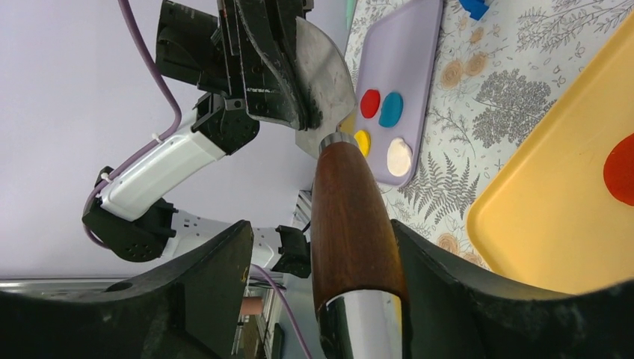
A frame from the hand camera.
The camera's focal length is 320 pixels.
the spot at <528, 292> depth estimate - 6.2 cm.
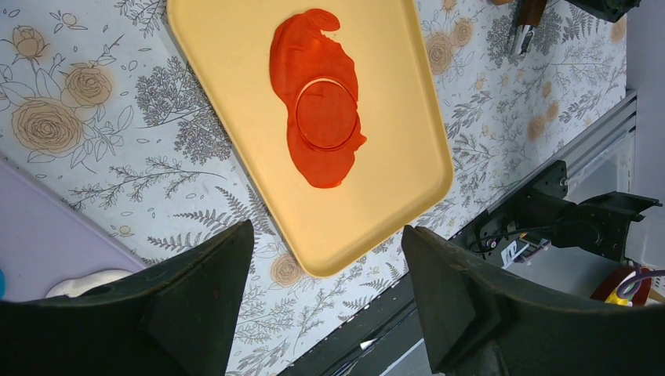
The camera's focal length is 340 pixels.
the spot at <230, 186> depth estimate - 31.1 cm.
